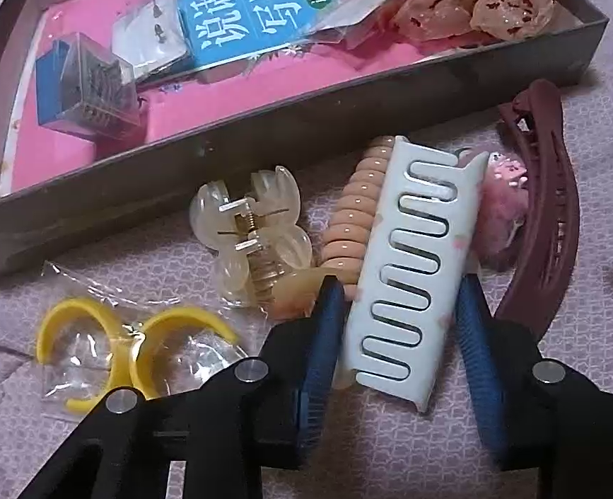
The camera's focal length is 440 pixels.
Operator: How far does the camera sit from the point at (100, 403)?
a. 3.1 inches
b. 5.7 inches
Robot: a
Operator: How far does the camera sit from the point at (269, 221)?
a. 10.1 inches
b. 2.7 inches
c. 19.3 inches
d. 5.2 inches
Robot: d
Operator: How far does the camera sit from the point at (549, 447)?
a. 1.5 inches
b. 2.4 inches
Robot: b
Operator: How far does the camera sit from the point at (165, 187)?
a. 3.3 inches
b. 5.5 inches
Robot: b
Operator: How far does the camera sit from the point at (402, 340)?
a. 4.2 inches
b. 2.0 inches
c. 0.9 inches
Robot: a
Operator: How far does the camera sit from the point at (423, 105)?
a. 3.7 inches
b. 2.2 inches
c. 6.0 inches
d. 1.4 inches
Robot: c
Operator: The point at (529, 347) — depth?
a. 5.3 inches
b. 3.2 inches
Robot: b
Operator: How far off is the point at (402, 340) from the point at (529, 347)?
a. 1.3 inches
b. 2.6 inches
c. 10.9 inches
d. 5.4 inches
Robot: a
